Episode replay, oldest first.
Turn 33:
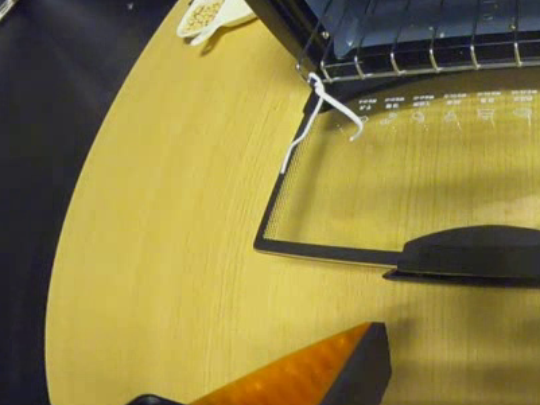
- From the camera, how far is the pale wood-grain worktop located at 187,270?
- 34.9 cm.
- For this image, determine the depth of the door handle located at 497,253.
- 16.4 cm.
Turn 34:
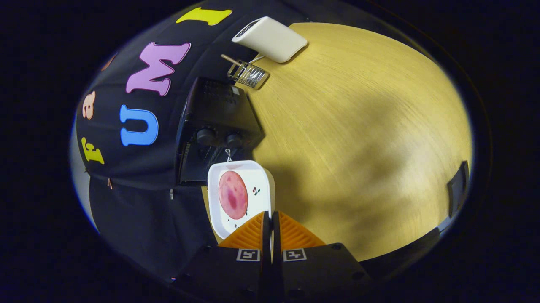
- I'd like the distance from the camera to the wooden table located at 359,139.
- 17.9 cm.
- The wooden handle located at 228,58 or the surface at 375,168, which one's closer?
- The surface at 375,168.
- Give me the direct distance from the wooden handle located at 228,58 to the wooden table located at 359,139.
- 46.3 cm.
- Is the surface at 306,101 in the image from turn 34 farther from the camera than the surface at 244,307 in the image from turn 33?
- No.
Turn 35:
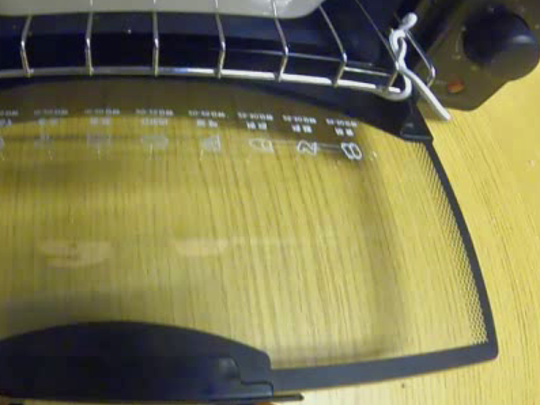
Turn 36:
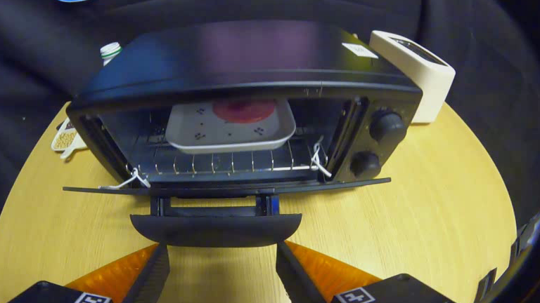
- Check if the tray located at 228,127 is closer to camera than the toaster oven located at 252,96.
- No.
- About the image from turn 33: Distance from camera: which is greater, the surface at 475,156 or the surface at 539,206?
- The surface at 475,156.
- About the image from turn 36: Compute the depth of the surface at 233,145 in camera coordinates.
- 24.5 cm.
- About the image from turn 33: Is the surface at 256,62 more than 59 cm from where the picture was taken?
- No.
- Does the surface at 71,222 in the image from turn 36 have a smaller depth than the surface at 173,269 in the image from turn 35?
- No.
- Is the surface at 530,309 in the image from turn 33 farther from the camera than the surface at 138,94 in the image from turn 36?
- Yes.
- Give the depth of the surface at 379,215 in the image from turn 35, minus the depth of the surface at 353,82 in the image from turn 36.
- 4.6 cm.
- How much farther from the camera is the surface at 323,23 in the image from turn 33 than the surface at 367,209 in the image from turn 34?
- 10.6 cm.
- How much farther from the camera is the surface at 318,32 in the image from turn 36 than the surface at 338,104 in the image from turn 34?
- 5.4 cm.
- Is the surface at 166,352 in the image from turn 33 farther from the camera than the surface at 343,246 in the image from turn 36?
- Yes.
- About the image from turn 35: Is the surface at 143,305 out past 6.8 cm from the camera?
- Yes.
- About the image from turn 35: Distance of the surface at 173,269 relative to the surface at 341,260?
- 7.1 cm.
